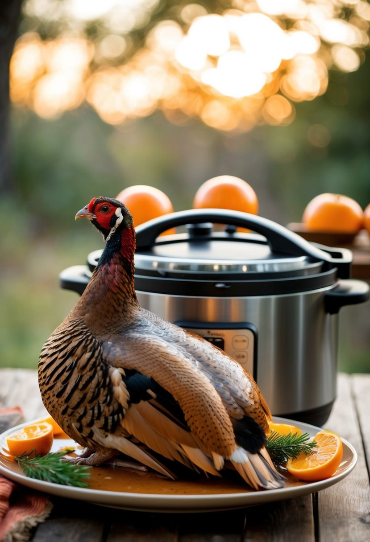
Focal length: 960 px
longest extent of the whole orange at 226,195 ... 8.2 centimetres.
nearer item, the whole orange at 226,195 vs the pressure cooker at 248,298 ... The pressure cooker.
the instant pot lid at 229,256 measured length ... 28.6 centimetres.
